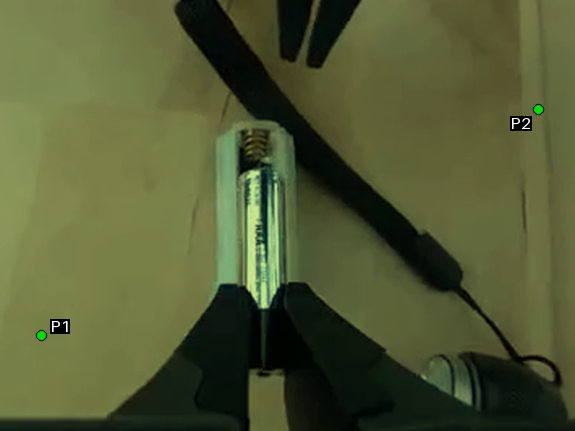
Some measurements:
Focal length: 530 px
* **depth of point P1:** 13 cm
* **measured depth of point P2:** 17 cm
